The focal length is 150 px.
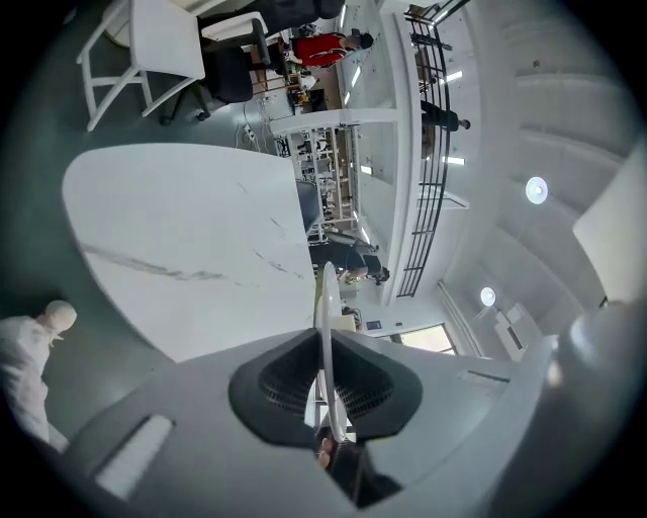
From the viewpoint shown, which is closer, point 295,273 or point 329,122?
point 295,273

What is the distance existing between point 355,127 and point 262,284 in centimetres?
312.0

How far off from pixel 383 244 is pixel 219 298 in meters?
4.54

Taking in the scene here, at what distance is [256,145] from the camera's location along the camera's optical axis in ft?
5.51

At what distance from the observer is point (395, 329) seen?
4.25m

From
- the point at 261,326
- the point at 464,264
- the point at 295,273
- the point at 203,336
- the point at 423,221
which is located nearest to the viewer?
the point at 203,336

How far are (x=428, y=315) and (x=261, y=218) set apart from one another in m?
5.88

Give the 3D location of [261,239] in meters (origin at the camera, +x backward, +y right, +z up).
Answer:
(-0.276, -0.116, 0.031)

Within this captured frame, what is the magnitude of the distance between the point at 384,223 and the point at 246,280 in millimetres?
4210

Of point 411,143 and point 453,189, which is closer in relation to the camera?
point 411,143

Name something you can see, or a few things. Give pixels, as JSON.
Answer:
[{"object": "pale plate", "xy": [324, 305]}]

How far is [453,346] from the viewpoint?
350.0 centimetres

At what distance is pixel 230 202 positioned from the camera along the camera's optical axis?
0.19 metres

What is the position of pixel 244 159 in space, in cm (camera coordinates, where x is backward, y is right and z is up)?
(-21.6, -13.3, 16.2)

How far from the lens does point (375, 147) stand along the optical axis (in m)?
3.60

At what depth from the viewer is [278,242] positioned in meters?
0.37

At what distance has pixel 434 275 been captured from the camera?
4.52m

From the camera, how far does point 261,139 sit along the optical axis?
185.6 centimetres
